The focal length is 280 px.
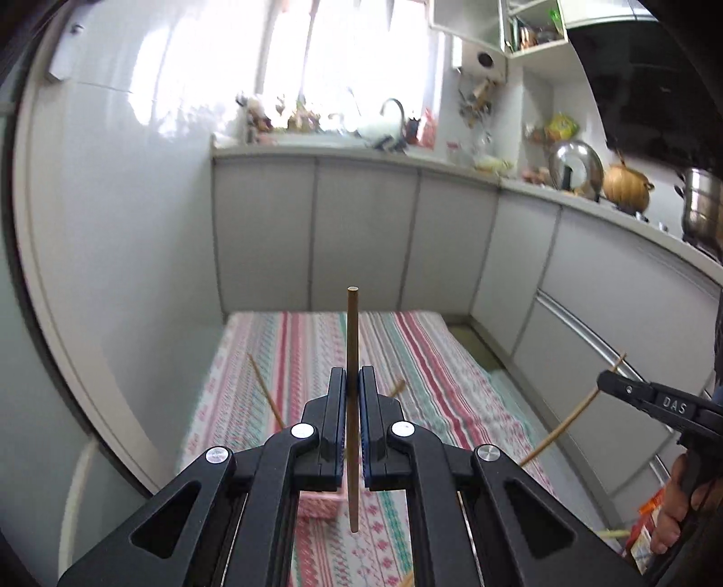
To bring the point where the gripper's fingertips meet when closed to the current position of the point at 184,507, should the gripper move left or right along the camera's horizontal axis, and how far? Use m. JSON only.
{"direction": "left", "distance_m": 0.042}

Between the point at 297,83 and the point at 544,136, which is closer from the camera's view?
the point at 544,136

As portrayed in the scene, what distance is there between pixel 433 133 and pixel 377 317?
1.325 m

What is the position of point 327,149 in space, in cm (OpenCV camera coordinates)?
(-9.3, -57.0, 90.0)

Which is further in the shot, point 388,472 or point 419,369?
point 419,369

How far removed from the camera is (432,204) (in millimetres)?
1073

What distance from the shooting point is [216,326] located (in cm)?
108.0

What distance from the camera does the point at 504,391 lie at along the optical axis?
38.70 inches

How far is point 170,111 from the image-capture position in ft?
1.519

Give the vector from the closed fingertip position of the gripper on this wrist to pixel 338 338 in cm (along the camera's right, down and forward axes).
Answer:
(-3.7, 4.7, 54.4)

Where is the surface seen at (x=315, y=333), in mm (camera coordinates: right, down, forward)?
(-94, 71, 681)

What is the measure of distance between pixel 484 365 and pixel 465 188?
783 mm

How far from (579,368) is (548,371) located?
156 mm

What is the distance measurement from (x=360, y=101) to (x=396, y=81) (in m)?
0.295

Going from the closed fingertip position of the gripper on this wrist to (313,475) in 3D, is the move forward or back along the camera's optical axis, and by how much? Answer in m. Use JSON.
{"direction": "back", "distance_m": 0.068}

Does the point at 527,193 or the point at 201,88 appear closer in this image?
the point at 201,88

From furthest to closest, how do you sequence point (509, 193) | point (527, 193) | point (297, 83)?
point (297, 83), point (509, 193), point (527, 193)

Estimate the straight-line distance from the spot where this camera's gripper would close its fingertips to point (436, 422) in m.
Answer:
0.398

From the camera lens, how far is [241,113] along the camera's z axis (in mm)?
1081

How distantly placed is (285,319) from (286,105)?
1.328 metres

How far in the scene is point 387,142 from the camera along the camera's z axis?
0.913 m

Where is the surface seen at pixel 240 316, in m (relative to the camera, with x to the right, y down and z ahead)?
(-0.306, 0.032, 0.707)

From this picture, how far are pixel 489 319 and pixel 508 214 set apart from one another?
1.638ft

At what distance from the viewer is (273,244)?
106.1cm

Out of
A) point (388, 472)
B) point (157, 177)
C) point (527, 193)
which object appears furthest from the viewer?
point (527, 193)

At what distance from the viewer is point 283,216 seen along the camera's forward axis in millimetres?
1013

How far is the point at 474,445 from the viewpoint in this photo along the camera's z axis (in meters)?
0.412
